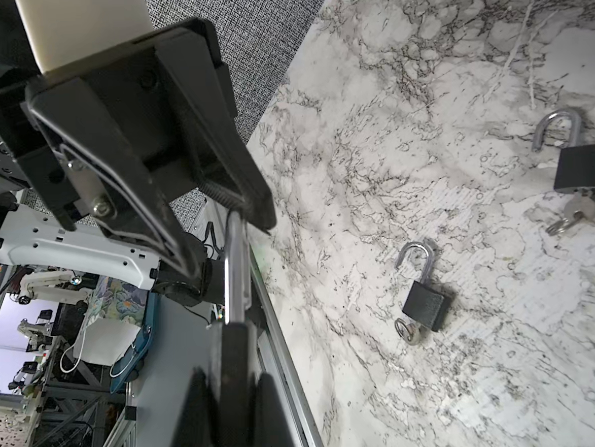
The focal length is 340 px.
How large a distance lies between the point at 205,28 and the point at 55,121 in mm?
79

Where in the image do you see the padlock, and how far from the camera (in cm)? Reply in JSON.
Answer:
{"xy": [230, 371], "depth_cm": 8.4}

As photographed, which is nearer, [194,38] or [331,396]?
[194,38]

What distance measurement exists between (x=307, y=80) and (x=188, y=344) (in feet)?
1.657

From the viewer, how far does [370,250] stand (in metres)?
0.376

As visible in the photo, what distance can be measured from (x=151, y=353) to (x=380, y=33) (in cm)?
77.3

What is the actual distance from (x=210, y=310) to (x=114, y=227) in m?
0.498

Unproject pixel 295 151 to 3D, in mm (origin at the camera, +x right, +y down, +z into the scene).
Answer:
(-7, -109, 544)

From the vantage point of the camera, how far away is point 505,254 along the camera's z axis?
280mm

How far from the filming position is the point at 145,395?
0.751 meters

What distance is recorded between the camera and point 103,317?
31.15 inches

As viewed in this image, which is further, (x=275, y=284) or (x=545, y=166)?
(x=275, y=284)

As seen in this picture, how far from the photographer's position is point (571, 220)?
0.253 m

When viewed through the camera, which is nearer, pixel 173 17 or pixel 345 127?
pixel 345 127

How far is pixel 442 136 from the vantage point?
0.348 m

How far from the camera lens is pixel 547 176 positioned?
0.901 ft

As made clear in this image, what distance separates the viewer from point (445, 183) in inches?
13.11

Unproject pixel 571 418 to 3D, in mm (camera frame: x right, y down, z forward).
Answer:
(153, 103, 233)
